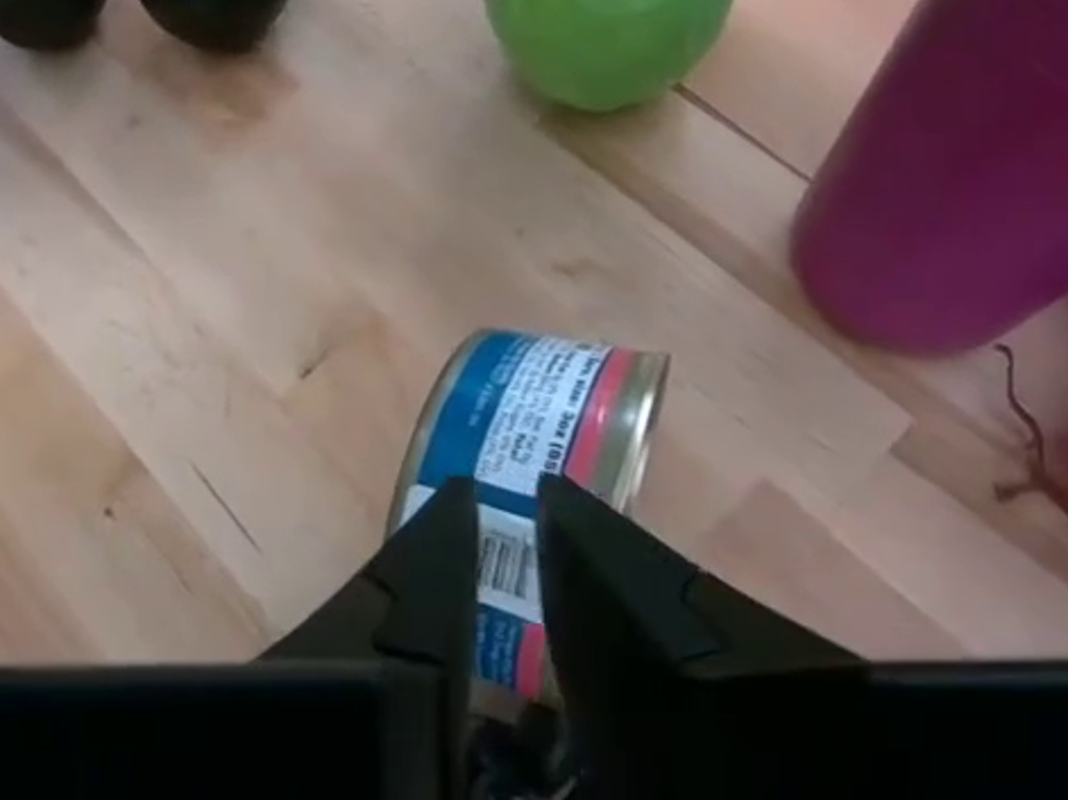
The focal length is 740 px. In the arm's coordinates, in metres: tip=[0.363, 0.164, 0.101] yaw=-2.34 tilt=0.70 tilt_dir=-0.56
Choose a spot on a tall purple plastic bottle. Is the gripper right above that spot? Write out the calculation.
Tall purple plastic bottle: pixel (998, 173)
Where the gripper would land: (555, 576)
Gap right in the image ≈ 0.096 m
Gap up in the image ≈ 0.072 m
Image right, in the arm's axes = (cos(yaw), sin(yaw)) = (cos(-2.34), sin(-2.34)) = (-0.696, -0.718)
Image up, in the arm's axes = (-sin(yaw), cos(yaw)) = (0.718, -0.696)
Move = gap right * image right + gap up * image up = 0.096 * (-0.696, -0.718) + 0.072 * (0.718, -0.696) = (-0.015, -0.119) m
New position = tip + move = (0.363, 0.164) + (-0.015, -0.119) = (0.348, 0.045) m
Length of the move = sqrt((-0.015)^2 + (-0.119)^2) = 0.120 m
Lined up (within 0.02 m)? 0.120 >= 0.02, so no
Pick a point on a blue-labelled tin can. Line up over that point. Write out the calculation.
Blue-labelled tin can: pixel (527, 452)
Where the gripper would land: (555, 576)
Gap right in the image ≈ -0.001 m
Gap up in the image ≈ 0.017 m
Image right, in the arm's axes = (cos(yaw), sin(yaw)) = (cos(-2.34), sin(-2.34)) = (-0.696, -0.718)
Image up, in the arm's axes = (-sin(yaw), cos(yaw)) = (0.718, -0.696)
Move = gap right * image right + gap up * image up = -0.001 * (-0.696, -0.718) + 0.017 * (0.718, -0.696) = (0.013, -0.011) m
New position = tip + move = (0.363, 0.164) + (0.013, -0.011) = (0.376, 0.153) m
Length of the move = sqrt(0.013^2 + (-0.011)^2) = 0.017 m
Lined up before the move (within 0.02 m)? 0.017 < 0.02, so yes
